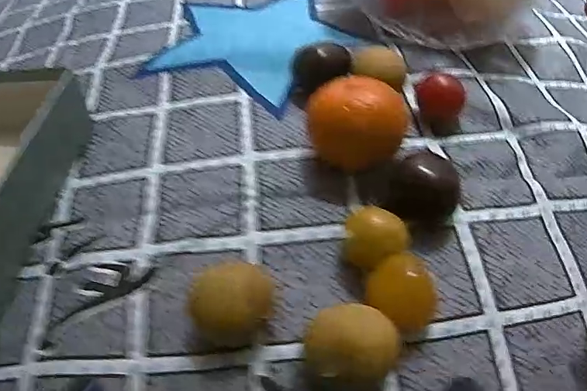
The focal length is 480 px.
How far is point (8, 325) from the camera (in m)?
0.15
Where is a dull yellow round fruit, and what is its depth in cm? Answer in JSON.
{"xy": [230, 300], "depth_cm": 13.7}
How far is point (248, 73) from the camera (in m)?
0.23
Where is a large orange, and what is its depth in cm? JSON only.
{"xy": [355, 114], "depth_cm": 16.5}
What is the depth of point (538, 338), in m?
0.14
